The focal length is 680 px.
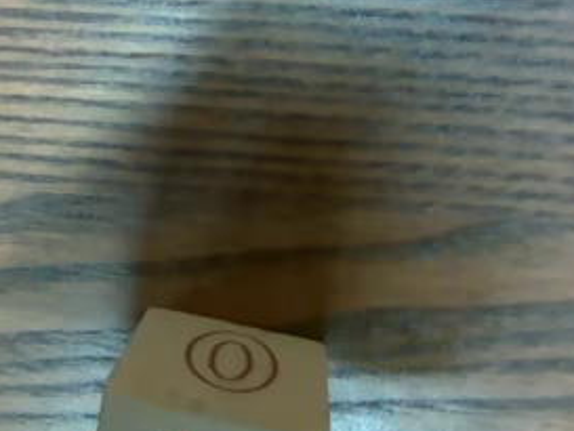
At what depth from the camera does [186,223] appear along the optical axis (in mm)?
112

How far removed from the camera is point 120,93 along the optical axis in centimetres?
10.8

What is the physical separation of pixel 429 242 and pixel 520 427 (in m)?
0.04

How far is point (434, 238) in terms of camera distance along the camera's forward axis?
112 mm

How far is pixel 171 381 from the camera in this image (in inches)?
3.74

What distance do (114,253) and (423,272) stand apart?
2.01 inches

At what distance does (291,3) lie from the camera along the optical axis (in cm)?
10.5

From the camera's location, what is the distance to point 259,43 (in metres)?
0.11

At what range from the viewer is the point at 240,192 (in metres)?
0.11

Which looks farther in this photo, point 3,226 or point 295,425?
point 3,226

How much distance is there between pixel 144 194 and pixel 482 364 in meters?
0.06

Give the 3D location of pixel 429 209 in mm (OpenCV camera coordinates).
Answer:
(22, -1, 111)

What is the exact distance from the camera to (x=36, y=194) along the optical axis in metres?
0.11

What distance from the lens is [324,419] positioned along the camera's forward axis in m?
0.09

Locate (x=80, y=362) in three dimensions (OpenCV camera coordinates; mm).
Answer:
(-37, 26, 118)

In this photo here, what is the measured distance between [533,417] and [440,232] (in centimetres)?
3.6

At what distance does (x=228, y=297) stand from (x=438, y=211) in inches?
1.44

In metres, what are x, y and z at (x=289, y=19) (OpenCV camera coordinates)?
(0.000, -0.030, 0.105)

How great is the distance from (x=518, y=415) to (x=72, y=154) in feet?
0.28

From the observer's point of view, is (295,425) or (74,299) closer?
(295,425)
